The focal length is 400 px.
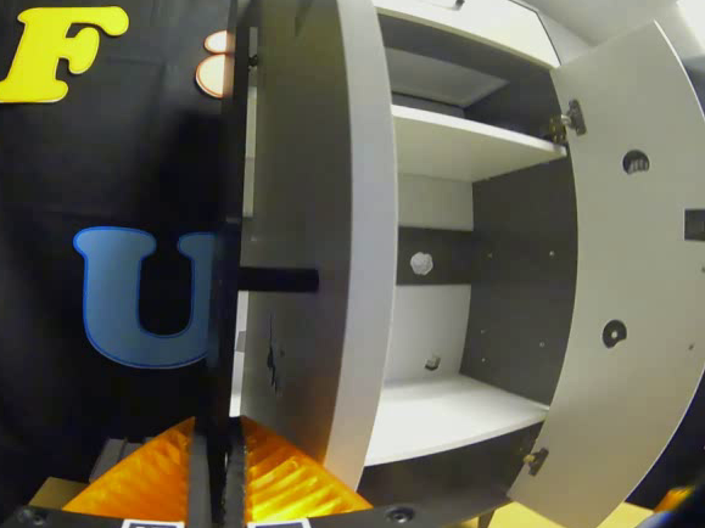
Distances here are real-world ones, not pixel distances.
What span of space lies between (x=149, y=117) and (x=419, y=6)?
6.57 inches

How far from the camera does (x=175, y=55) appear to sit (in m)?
0.19

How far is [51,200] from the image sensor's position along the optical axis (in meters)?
0.17

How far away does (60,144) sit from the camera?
167 mm

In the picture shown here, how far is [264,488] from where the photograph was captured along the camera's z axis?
0.09 meters

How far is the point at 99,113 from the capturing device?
0.578ft

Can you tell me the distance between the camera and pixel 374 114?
9.1cm

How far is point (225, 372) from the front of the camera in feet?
0.33

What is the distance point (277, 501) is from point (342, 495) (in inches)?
0.68

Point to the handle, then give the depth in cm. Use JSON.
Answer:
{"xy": [228, 304], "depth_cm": 9.8}

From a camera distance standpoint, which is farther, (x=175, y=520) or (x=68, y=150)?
(x=68, y=150)

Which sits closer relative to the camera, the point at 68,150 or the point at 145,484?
the point at 145,484

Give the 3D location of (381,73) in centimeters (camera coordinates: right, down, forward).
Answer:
(1.1, -5.5, 9.2)

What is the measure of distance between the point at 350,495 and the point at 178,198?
18.5cm

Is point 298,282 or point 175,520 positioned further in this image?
point 298,282

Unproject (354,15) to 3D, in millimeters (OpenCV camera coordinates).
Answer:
(7, -77, 89)

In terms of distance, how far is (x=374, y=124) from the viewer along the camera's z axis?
91 mm

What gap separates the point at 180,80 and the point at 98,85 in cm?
5.3
